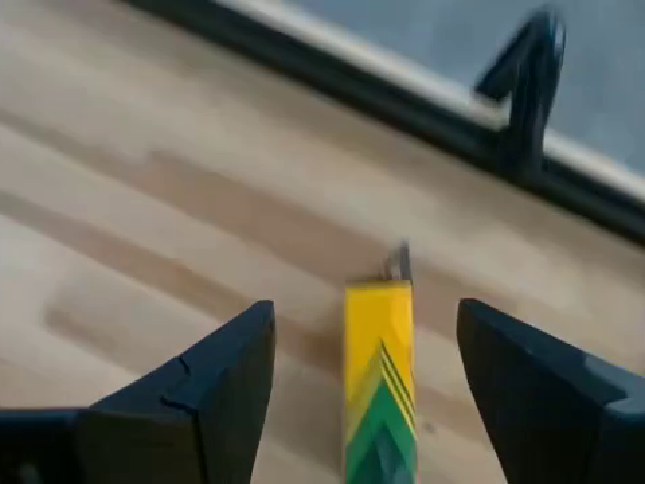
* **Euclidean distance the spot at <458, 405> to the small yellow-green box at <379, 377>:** 101 mm
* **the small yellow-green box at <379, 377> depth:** 164 mm
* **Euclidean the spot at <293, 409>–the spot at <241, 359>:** 174 mm
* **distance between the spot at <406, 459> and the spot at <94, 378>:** 167 mm
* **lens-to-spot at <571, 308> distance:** 253 mm
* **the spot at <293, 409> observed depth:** 234 mm
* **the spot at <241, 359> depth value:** 74 mm
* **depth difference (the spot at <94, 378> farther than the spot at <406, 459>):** 70 mm
